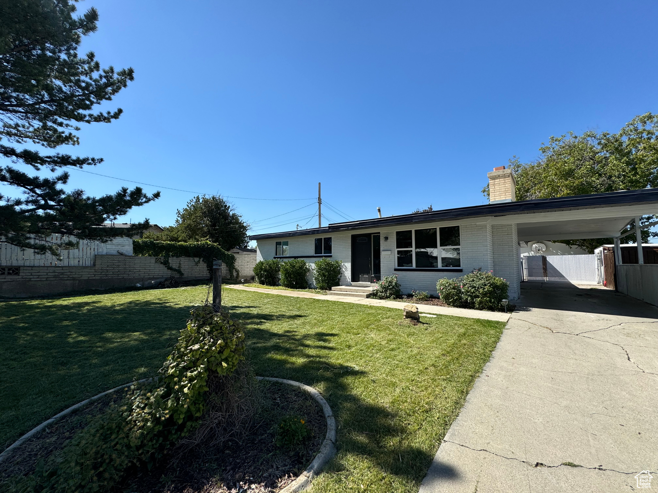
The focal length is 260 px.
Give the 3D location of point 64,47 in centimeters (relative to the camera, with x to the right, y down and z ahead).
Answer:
(-667, -504, 653)

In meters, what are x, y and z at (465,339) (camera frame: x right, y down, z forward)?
(2.44, 1.67, 4.65)

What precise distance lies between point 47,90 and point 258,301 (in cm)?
796

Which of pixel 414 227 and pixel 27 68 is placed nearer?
pixel 27 68

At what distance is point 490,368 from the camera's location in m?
3.56

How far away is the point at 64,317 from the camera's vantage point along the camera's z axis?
247 inches

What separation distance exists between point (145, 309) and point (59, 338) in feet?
8.84

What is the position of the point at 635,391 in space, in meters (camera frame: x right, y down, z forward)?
(3.45, 1.63, 2.91)

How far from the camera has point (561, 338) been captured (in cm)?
481

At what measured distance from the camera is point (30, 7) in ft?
18.0

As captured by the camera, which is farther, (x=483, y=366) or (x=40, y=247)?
(x=40, y=247)

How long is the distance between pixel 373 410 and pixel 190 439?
5.16ft

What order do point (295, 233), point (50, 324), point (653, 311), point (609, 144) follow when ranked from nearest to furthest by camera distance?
point (50, 324), point (653, 311), point (295, 233), point (609, 144)

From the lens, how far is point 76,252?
445 inches

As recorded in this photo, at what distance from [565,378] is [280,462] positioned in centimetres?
359

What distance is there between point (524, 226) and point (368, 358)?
9.97 m

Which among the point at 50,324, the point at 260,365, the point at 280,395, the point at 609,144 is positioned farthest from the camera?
the point at 609,144

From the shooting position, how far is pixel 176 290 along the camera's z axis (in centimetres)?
1212

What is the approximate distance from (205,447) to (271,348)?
225 cm

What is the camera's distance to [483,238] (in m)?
8.41

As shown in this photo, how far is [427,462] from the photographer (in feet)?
6.13

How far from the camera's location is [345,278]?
39.5ft

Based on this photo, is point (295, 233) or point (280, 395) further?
point (295, 233)
